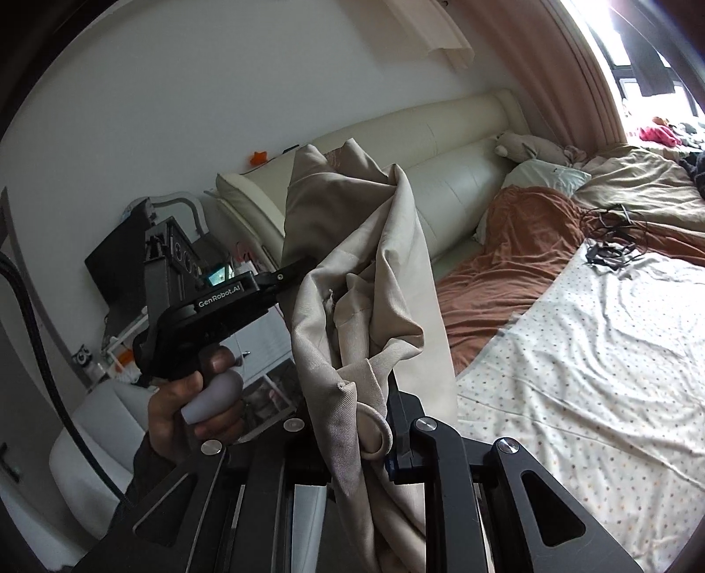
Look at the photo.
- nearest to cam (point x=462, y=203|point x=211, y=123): Point x=211, y=123.
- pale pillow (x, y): x=542, y=176
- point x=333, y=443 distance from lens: 7 cm.
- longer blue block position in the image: Not found.
